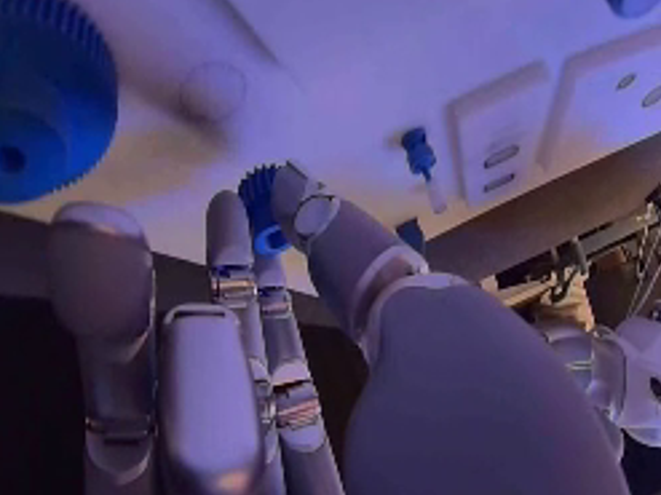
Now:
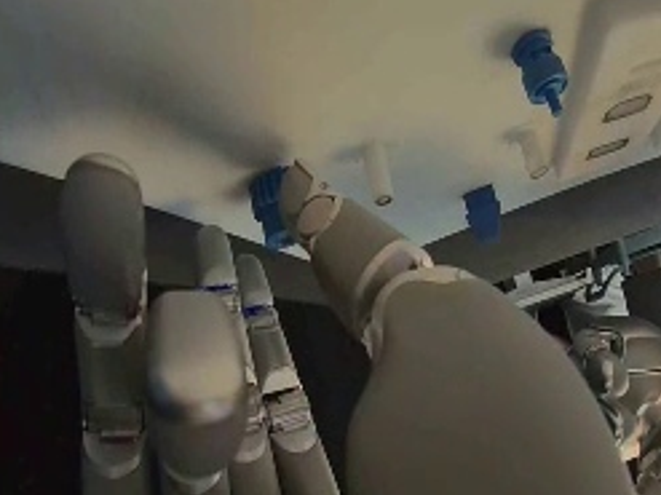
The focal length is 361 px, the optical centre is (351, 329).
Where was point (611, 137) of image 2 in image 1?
[497, 176]
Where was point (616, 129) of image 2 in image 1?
[499, 170]
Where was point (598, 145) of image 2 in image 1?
[488, 183]
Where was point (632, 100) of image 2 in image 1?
[502, 151]
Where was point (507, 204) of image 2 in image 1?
[429, 233]
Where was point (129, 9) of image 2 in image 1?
[180, 157]
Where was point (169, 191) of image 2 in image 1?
[189, 245]
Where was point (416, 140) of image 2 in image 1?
[349, 200]
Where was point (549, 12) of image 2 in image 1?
[420, 118]
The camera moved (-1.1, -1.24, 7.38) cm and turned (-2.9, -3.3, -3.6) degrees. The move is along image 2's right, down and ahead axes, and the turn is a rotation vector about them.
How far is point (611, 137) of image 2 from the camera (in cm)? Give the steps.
In image 1: (497, 176)
Lens distortion: too large to triangulate
Estimated depth ≈ 14.4 cm
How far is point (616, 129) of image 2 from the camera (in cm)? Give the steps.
In image 1: (499, 170)
Lens distortion: too large to triangulate
Estimated depth ≈ 13.7 cm
